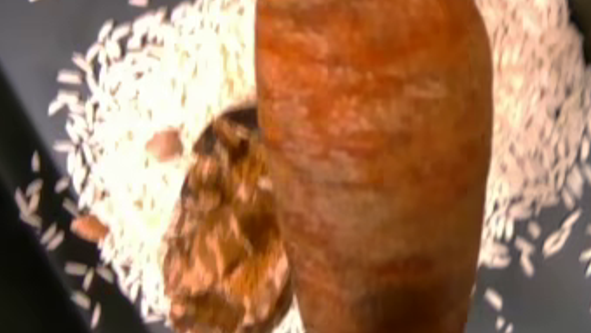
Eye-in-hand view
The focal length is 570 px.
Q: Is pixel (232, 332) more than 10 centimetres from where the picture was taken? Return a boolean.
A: True
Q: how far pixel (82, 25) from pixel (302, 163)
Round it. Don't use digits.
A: Twelve centimetres
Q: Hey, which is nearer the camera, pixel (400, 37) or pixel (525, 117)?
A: Pixel (400, 37)
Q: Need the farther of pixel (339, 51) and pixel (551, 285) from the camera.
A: Pixel (551, 285)
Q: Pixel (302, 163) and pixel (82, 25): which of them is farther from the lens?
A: Pixel (82, 25)
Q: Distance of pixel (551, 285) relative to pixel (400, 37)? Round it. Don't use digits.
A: Twelve centimetres
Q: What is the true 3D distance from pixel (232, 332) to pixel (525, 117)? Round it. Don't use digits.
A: Ten centimetres
